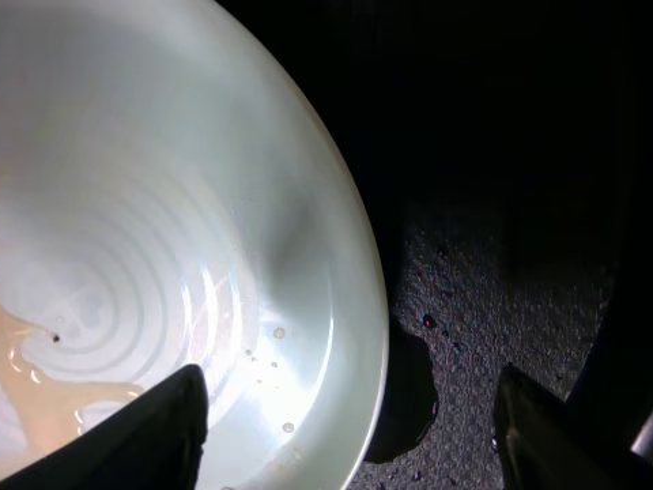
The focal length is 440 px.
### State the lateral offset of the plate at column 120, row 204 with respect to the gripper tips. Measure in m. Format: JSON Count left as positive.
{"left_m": 0.057}

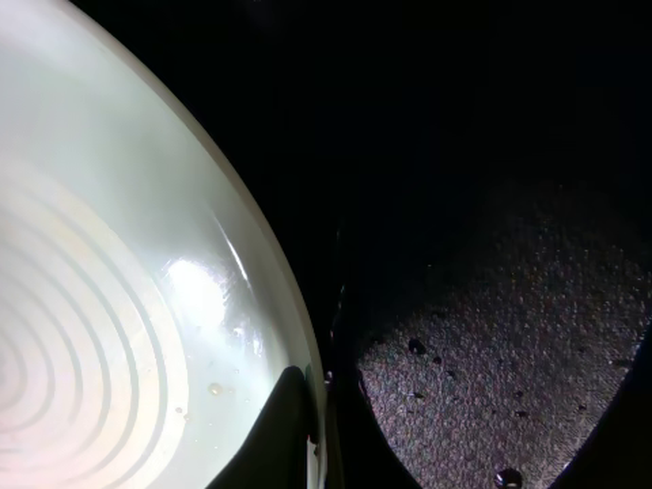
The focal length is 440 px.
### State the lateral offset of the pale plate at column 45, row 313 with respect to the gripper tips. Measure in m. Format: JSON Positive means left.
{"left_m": 0.061}

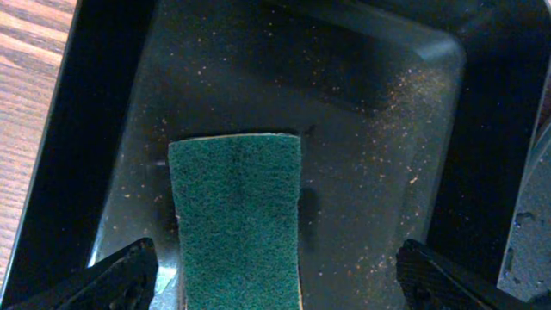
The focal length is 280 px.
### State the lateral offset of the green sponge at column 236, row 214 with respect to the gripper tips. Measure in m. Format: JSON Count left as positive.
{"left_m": 0.018}

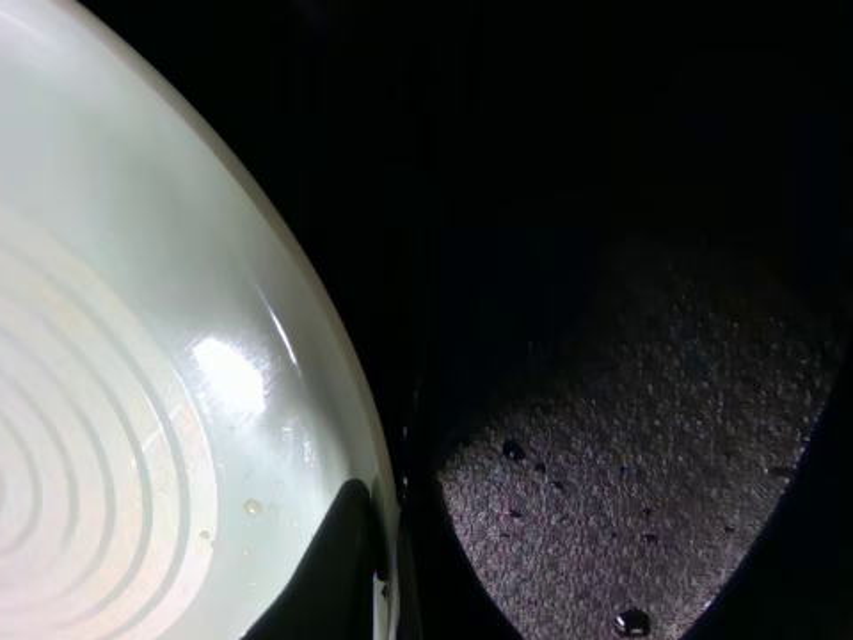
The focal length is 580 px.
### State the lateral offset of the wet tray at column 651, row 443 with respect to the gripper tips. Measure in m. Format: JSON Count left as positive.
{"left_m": -0.043}

